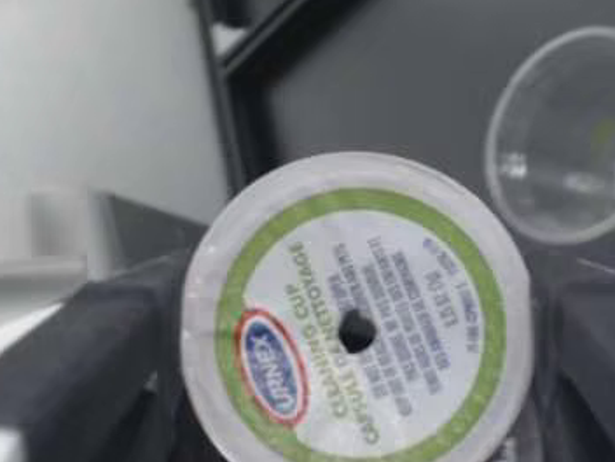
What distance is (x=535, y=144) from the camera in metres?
0.490

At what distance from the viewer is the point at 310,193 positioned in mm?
128

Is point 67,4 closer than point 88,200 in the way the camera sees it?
No

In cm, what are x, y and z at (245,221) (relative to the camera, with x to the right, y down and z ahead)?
(-0.7, -0.1, 12.9)

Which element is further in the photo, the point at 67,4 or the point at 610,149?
the point at 67,4

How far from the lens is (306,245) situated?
0.128 m

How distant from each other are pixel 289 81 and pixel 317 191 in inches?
23.48

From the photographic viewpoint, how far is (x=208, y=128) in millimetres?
768

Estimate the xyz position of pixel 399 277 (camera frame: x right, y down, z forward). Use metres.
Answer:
(0.011, 0.005, 0.128)

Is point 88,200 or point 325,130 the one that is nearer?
point 88,200

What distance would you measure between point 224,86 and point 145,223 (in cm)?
44.0

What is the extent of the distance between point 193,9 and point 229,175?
152mm

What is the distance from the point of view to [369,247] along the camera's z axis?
0.128 m

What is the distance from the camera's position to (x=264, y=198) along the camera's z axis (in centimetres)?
12.9

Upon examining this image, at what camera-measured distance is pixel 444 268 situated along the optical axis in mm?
127

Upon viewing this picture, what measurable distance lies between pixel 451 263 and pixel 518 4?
476 millimetres

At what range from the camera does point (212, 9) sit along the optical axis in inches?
31.05

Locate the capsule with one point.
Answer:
(357, 335)
